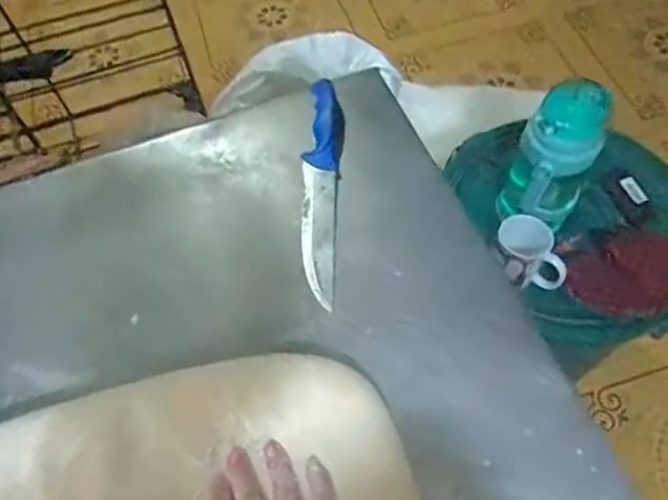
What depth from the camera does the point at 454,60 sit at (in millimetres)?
1882

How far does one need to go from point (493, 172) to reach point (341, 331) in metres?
0.521

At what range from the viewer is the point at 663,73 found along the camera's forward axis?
1.783 meters

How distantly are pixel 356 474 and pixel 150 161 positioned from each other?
44.0 cm

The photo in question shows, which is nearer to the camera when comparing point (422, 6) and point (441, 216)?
point (441, 216)

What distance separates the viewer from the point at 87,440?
0.520 metres

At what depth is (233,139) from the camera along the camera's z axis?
0.754m

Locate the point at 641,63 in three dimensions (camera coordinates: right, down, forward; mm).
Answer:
(939, -570, 1809)

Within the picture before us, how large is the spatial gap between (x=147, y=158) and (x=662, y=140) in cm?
153.8

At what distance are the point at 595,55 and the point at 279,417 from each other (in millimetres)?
1744

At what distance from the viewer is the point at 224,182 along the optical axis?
72.1cm

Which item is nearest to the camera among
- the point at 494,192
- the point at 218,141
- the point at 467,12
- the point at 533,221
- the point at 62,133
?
the point at 218,141

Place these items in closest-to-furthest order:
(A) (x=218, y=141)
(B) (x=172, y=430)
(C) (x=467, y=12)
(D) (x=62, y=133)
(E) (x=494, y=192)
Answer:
(B) (x=172, y=430) < (A) (x=218, y=141) < (E) (x=494, y=192) < (D) (x=62, y=133) < (C) (x=467, y=12)

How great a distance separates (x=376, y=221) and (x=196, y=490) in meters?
0.345

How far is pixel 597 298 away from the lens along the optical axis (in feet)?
3.266

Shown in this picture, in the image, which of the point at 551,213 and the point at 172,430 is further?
the point at 551,213

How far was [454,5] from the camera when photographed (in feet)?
6.219

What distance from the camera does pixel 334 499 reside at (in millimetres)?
476

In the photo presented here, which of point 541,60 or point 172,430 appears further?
point 541,60

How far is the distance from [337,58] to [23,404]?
85.0 cm

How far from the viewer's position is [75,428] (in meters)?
0.530

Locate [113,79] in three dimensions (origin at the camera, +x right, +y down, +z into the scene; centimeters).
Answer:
(-65.6, -50.9, 176.6)

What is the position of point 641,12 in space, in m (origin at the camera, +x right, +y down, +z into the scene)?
(1.015, -0.786, 1.956)
